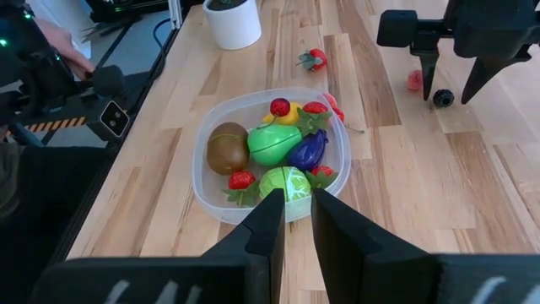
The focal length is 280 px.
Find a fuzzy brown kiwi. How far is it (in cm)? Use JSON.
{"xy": [226, 147], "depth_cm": 30.5}
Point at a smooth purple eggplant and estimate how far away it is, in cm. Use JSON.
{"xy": [310, 149], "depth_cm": 28.6}
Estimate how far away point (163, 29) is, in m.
0.63
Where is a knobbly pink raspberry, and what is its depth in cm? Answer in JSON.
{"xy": [413, 80], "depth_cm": 37.4}
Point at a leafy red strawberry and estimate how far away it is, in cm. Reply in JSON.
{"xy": [312, 57], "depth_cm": 42.6}
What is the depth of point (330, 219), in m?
0.08
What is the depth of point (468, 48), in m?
0.25
